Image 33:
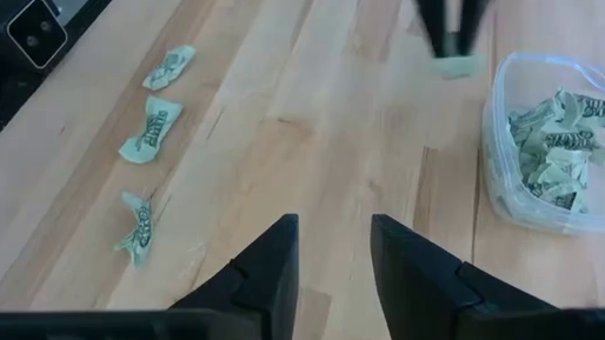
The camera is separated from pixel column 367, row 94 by 33 centimeters.
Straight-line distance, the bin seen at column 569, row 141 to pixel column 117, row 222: 32 centimeters.
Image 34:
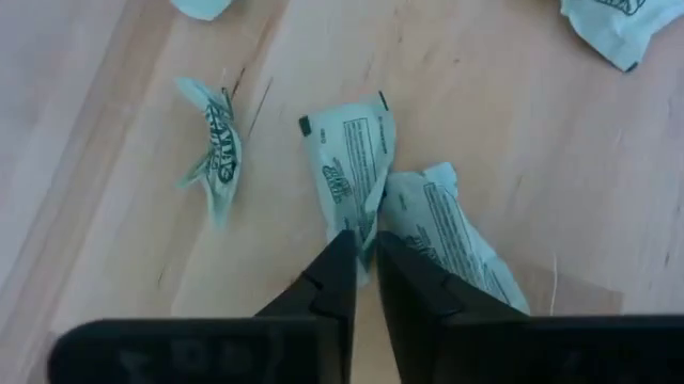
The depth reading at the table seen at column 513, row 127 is 11 centimeters.
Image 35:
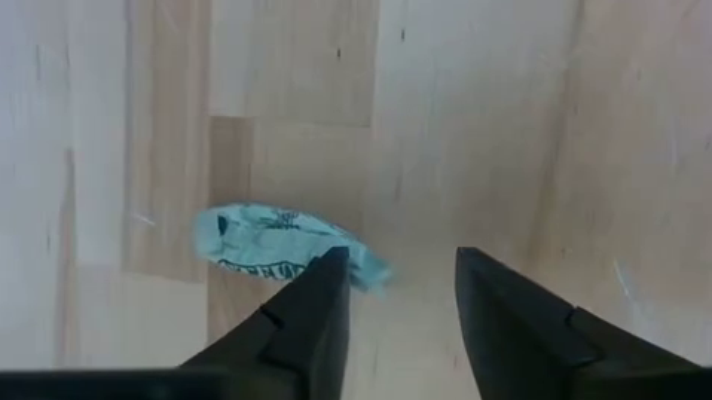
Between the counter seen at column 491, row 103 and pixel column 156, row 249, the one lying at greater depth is pixel column 156, row 249.
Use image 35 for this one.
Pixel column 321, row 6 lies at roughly 11 centimeters from the camera.
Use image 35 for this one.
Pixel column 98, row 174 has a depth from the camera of 14 centimeters.
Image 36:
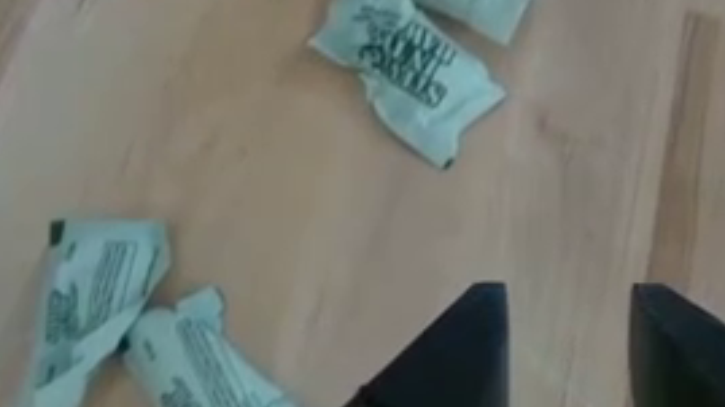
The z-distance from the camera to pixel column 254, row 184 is 23 centimeters.
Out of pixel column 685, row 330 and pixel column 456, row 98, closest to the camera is pixel column 685, row 330.
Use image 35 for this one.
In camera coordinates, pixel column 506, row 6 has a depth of 10 centimeters.
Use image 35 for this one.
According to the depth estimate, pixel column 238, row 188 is 13 centimeters from the camera.
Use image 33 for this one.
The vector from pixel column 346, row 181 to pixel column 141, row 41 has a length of 22 centimeters.
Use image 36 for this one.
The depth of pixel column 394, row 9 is 24 centimeters.
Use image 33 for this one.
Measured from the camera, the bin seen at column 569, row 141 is 27 centimeters away.
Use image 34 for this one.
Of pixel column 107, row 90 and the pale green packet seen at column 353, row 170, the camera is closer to the pale green packet seen at column 353, row 170.
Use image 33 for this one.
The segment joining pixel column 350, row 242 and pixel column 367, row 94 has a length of 13 centimeters.
